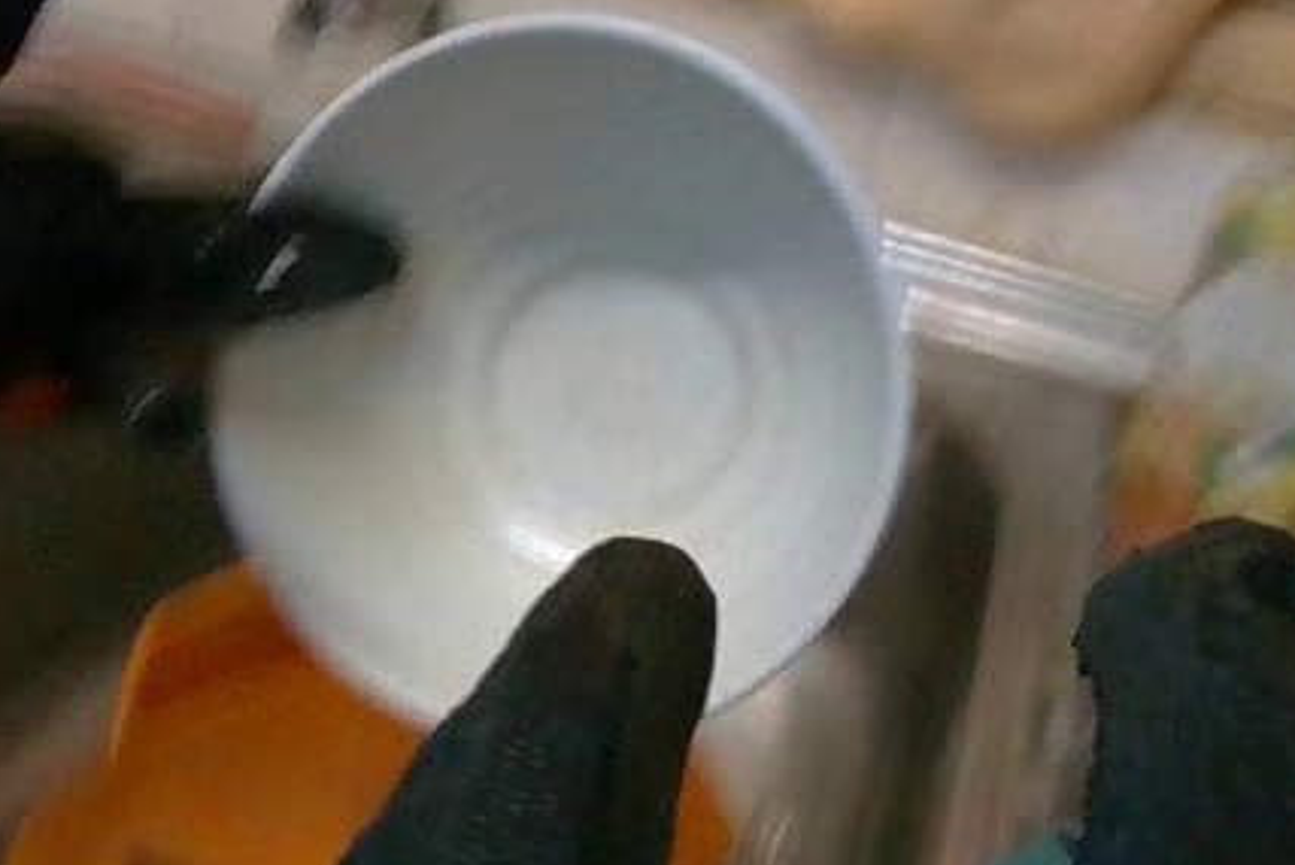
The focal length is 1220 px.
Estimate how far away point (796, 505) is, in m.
0.30
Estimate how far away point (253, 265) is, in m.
0.28
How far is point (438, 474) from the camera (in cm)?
32.1
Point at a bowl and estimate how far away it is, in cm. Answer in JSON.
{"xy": [635, 332], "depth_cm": 32.4}
